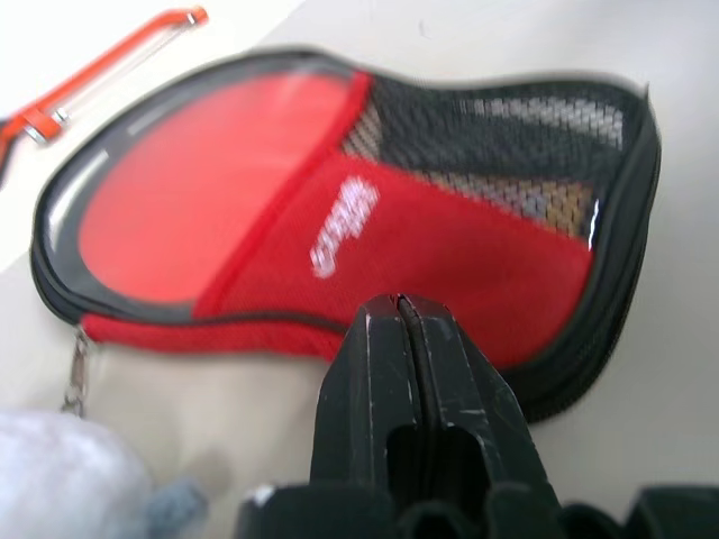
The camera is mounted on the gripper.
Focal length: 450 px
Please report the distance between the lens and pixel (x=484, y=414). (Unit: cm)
6.1 centimetres
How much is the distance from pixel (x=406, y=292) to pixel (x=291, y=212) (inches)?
2.1 inches
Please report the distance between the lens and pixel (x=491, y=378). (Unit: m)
0.066 metres
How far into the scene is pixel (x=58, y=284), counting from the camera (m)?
0.157 metres
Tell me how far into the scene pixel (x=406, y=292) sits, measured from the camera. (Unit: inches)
4.6 inches
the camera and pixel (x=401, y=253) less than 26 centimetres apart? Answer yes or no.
yes
